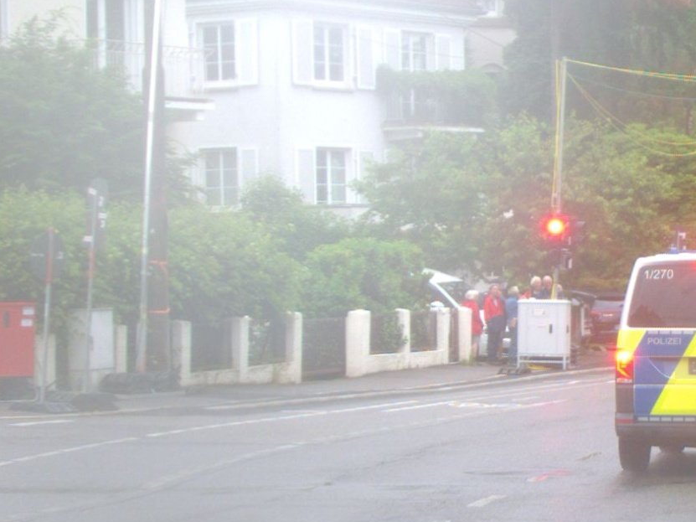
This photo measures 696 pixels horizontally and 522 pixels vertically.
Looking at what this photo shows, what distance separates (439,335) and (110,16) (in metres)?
9.12

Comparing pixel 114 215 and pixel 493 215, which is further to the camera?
pixel 493 215

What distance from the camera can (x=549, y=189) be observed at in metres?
61.6

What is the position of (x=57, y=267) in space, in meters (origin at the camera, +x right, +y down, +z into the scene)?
(-3.86, 0.10, 38.37)

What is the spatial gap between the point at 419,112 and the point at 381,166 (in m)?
2.17

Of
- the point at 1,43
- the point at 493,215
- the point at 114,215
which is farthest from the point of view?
the point at 493,215

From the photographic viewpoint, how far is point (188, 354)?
41394mm

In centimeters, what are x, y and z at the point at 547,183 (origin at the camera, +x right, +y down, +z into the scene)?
(429, -167, 6172)

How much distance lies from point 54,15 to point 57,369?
60.5 feet

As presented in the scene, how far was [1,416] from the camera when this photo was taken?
3380 cm

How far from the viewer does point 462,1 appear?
74.1 m

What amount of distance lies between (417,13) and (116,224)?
109 ft

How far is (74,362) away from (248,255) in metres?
6.51

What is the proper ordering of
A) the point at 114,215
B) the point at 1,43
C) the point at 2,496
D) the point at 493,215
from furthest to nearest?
the point at 493,215
the point at 1,43
the point at 114,215
the point at 2,496

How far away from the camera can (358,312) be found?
51.0 metres

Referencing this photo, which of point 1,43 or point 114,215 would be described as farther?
point 1,43

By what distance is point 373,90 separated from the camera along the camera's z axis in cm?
7098

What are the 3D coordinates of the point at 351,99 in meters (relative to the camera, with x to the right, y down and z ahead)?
(0.09, -3.93, 70.32)

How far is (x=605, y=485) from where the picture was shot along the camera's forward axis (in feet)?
77.6

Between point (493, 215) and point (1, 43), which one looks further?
point (493, 215)

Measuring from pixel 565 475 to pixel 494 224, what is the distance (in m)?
37.5

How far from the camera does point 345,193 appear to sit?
6982cm

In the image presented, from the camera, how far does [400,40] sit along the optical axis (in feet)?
236
